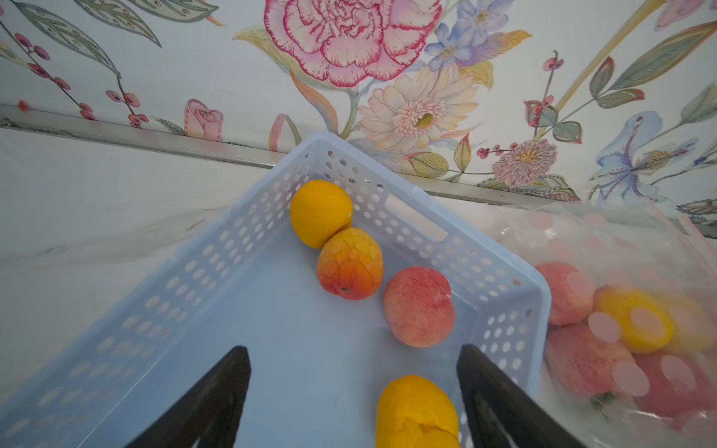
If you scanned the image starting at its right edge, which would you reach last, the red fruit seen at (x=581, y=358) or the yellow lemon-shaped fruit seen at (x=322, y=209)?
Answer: The yellow lemon-shaped fruit.
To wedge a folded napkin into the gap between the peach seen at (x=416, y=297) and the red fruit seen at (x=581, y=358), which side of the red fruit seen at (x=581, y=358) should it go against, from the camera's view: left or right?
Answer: Left.
